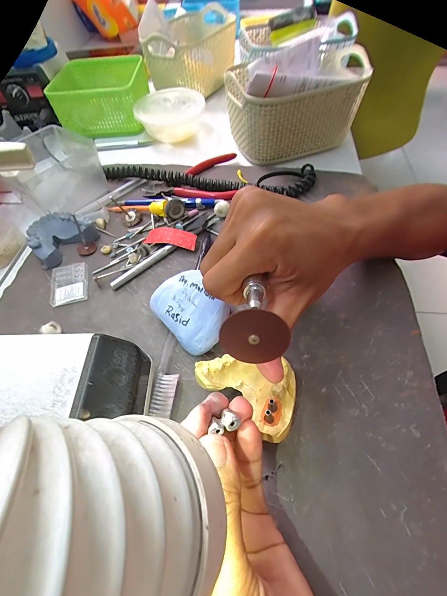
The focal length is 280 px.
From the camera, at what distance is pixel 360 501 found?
0.584 feet

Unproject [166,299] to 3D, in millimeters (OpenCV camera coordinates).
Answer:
(-48, 2, 234)

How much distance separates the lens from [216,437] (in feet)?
0.422

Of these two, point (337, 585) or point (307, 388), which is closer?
point (337, 585)

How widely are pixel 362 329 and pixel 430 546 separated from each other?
142 mm

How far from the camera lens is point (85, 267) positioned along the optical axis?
28.9 cm

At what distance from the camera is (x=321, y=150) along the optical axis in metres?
0.395

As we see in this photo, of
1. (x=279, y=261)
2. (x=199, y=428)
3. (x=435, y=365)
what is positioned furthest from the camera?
(x=435, y=365)

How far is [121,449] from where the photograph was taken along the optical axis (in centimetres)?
7.5

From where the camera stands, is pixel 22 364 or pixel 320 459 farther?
pixel 320 459

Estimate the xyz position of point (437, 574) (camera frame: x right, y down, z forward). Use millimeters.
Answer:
(122, 158, 158)

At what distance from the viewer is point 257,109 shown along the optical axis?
316mm

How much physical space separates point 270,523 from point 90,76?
65.3cm

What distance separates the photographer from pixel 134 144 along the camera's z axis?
430 mm

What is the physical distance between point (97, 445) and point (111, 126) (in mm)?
502

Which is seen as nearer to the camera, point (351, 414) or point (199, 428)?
point (199, 428)

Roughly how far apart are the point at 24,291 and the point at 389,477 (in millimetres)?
353

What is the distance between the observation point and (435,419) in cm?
20.1

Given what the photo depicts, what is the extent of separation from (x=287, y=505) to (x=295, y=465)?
2.4 centimetres

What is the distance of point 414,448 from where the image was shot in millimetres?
192

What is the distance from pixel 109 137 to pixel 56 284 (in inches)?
11.28

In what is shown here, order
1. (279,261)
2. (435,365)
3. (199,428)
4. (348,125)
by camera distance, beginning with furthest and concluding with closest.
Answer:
(435,365) > (348,125) > (279,261) > (199,428)

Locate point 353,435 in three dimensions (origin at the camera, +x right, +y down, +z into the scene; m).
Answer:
(0.092, 0.098, 0.198)
